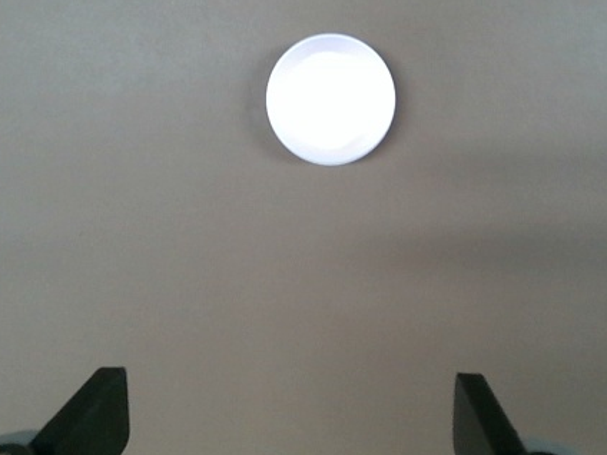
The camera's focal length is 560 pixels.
fingertips to the white bowl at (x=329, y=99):
0.5 in to the right; 4.8 in up; 15.0 in forward
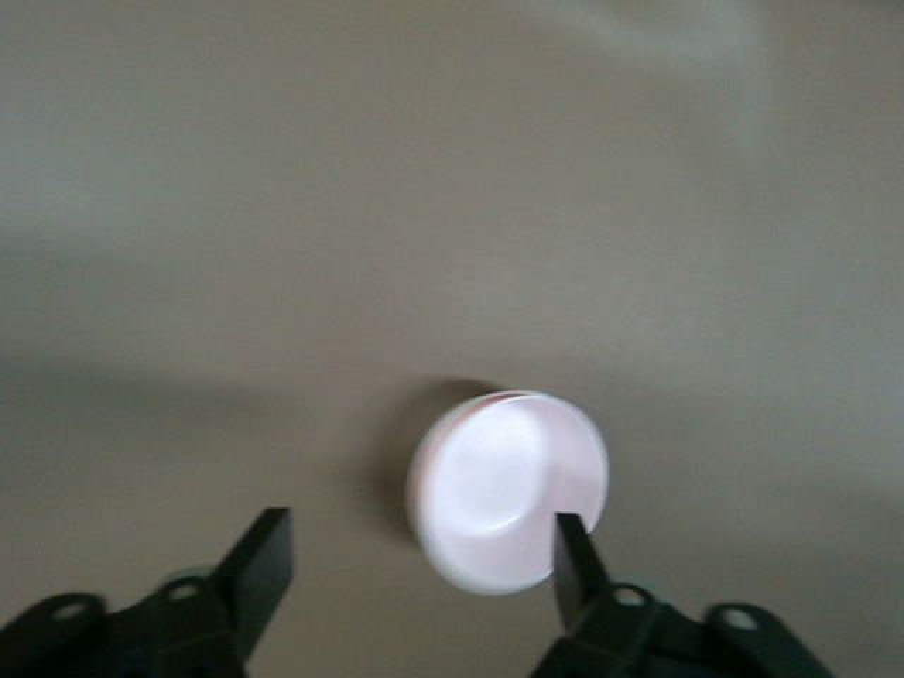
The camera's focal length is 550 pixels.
fingertips to the white bowl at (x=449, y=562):
0.2 in to the right; 3.2 in down; 6.2 in forward
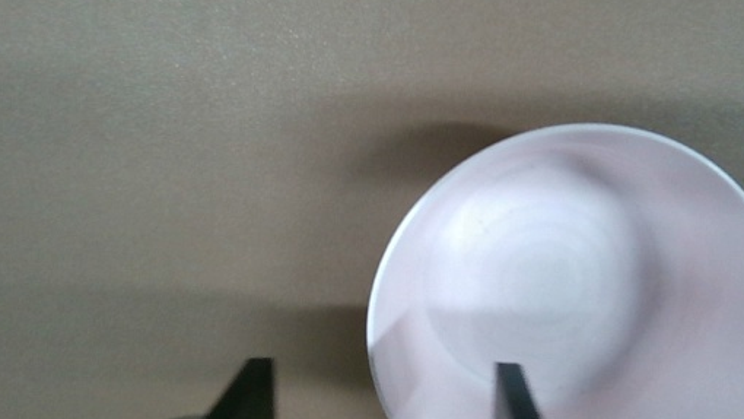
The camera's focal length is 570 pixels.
fingertips to the pink bowl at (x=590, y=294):
2.8 in to the right; 1.0 in up; 1.5 in forward
